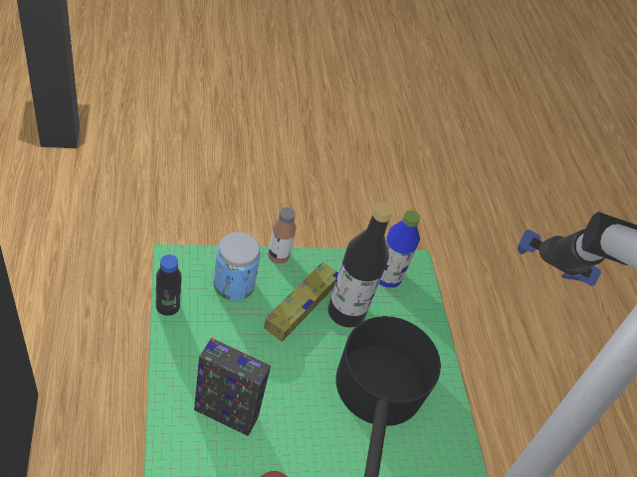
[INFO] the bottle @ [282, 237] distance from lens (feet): 4.6
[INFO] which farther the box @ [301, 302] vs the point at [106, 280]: point at [106, 280]
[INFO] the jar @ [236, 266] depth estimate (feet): 4.3
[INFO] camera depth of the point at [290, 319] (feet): 4.4
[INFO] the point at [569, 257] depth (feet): 3.5
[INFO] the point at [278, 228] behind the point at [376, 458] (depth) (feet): 0.9
